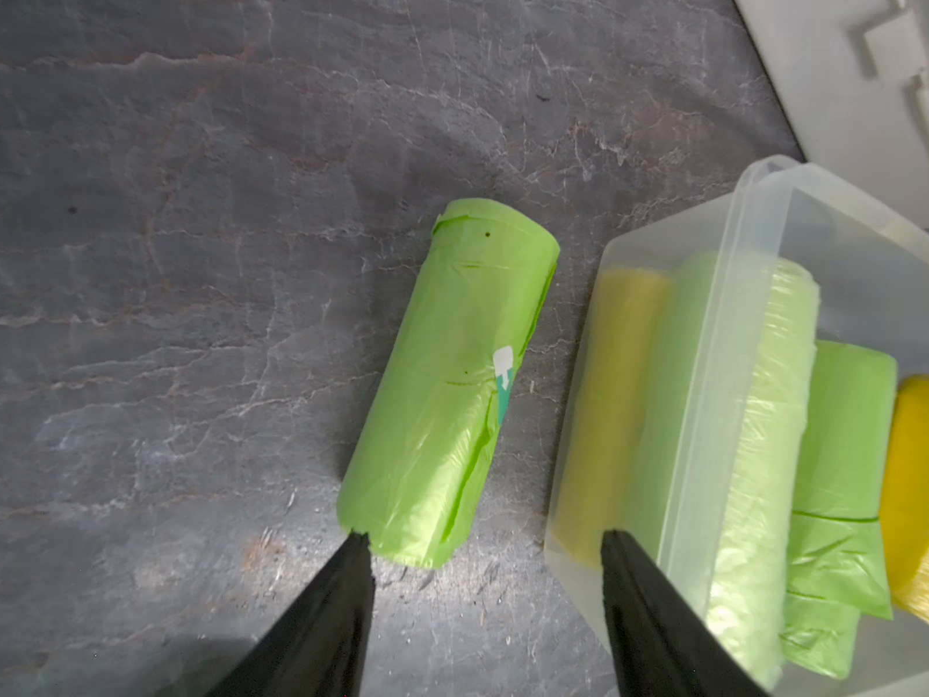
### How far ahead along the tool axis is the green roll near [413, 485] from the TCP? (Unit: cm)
The green roll near [413, 485]: 3.6 cm.

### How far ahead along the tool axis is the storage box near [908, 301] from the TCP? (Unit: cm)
The storage box near [908, 301]: 14.4 cm.

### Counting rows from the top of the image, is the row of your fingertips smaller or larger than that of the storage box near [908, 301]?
The row number is larger for the fingertips.

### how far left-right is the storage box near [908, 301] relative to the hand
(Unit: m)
0.243 m to the right to line up with the storage box near [908, 301].

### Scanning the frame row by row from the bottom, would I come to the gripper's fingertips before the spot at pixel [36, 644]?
No.

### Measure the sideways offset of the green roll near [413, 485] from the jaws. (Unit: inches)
For the green roll near [413, 485]: 0.9 in to the left.

